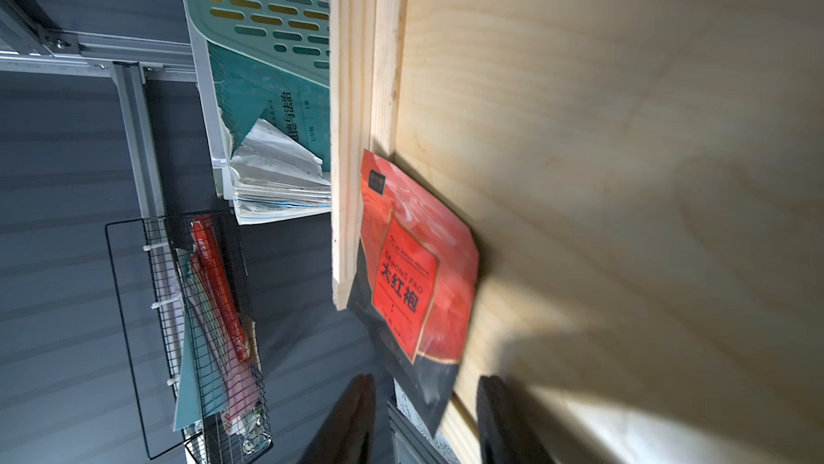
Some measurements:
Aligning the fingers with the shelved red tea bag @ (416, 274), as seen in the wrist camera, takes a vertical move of 15 millimetres up.
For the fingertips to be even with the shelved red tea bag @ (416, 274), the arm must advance 34 millimetres.
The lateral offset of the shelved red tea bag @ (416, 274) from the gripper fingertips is 6 millimetres left.
